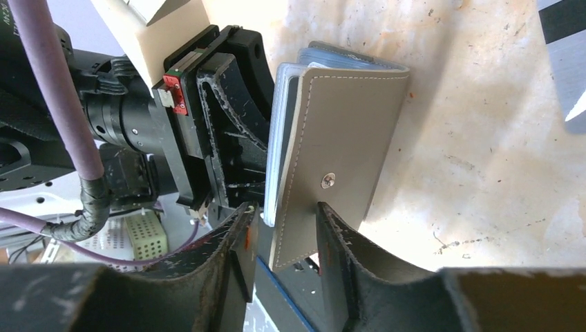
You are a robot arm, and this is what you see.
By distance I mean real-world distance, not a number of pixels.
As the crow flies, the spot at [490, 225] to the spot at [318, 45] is 15.2 cm.
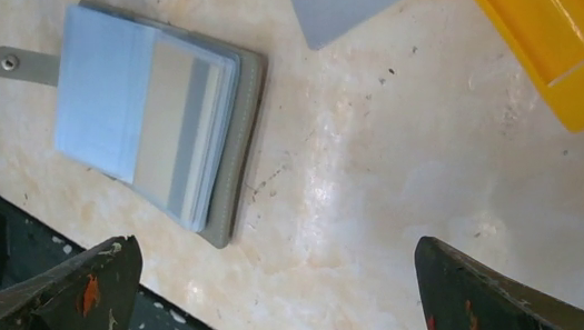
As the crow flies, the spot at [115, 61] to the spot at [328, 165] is 14.8 cm.
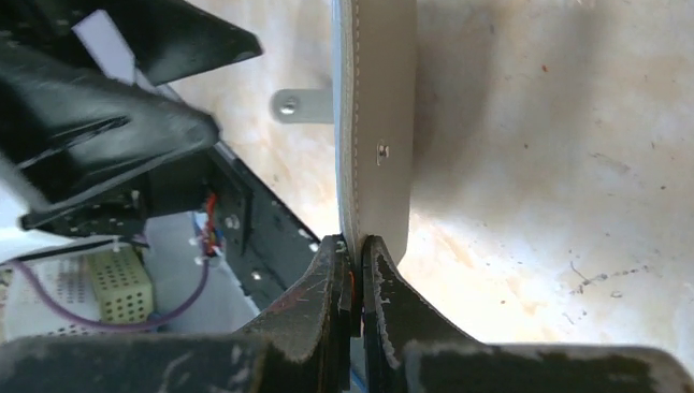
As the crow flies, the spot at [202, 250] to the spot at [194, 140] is 33.6 cm.
